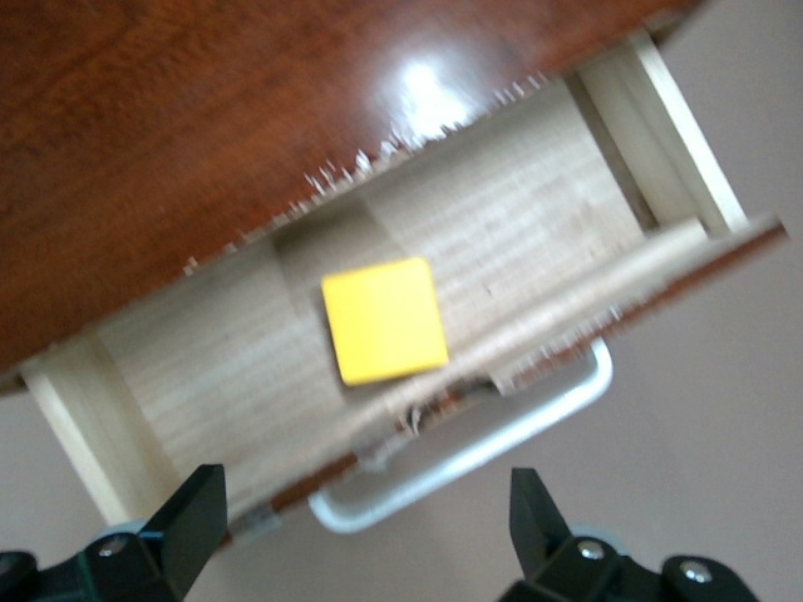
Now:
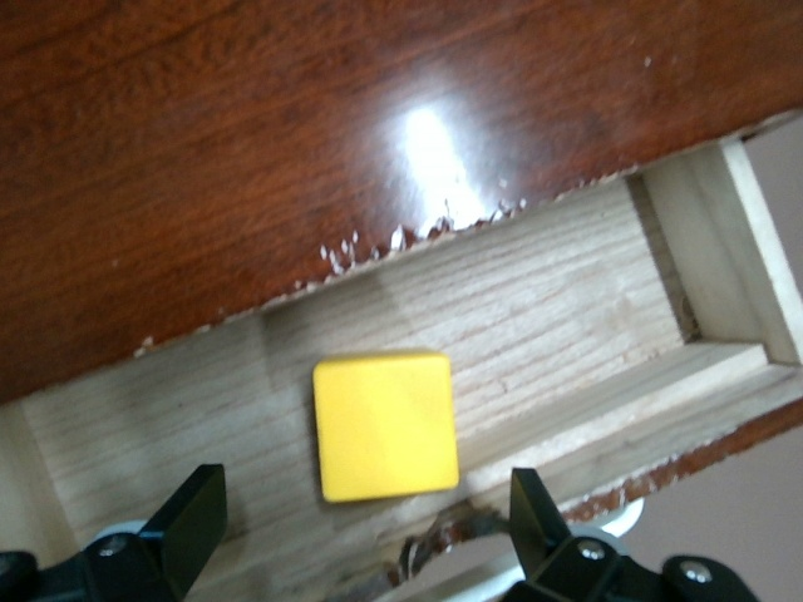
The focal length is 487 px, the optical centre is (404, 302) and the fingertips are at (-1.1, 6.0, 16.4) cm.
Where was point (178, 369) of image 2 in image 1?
[222, 308]
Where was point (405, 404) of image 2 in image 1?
[397, 302]
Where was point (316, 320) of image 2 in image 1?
[325, 255]
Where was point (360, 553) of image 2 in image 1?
[377, 421]
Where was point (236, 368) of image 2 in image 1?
[266, 302]
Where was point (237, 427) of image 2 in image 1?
[274, 349]
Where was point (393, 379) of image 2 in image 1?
[385, 283]
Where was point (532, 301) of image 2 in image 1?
[504, 216]
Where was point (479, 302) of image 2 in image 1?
[458, 222]
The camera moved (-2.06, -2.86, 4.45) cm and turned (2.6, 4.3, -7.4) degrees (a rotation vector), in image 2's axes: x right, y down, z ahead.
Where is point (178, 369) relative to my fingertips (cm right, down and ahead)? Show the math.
In image 1: (222, 308)
Lens distortion: small
Without the rotation = (222, 308) rotated by (-2.6, -4.3, 7.4) degrees = (178, 304)
Shift in y = 304 − 369 = -65 px
Pixels from centre = 304 − 302 = 2 px
Depth = (focal length × move down − pixels from centre × move ahead) ÷ shift = (487 × (-2.86) − 2 × 4.45) ÷ (-65) = (-1392.82 − 8.9) ÷ (-65) = -1401.72 ÷ (-65) = 21.6 cm
Right of the camera = (x − centre x) × depth ÷ focal length = (178 − 404) × 21.6 ÷ 487 = -10.0 cm
Down from the camera = (y − centre y) × depth ÷ focal length = (369 − 302) × 21.6 ÷ 487 = 3.0 cm
Offset = (right, down, depth) − fingertips = (-10.0, 3.0, 21.6) − (-1.1, 6.0, 16.4) = (-8.9, -3.0, 5.2) cm
Would the fingertips close on that exact spot? no
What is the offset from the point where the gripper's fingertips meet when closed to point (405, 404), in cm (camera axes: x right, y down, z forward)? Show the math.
In image 1: (397, 302)
Lens distortion: small
Without the rotation = (397, 302) rotated by (-2.6, -4.3, 7.4) degrees = (359, 321)
Shift in y = 321 − 404 = -83 px
Pixels from centre = 321 − 302 = 19 px
Depth = (focal length × move down − pixels from centre × move ahead) ÷ shift = (487 × (-2.86) − 19 × 4.45) ÷ (-83) = (-1392.82 − 84.55) ÷ (-83) = -1477.37 ÷ (-83) = 17.8 cm
Right of the camera = (x − centre x) × depth ÷ focal length = (405 − 404) × 17.8 ÷ 487 = 0.0 cm
Down from the camera = (y − centre y) × depth ÷ focal length = (404 − 302) × 17.8 ÷ 487 = 3.7 cm
Offset = (right, down, depth) − fingertips = (0.0, 3.7, 17.8) − (-1.1, 6.0, 16.4) = (1.1, -2.3, 1.4) cm
Would the fingertips close on that exact spot? no
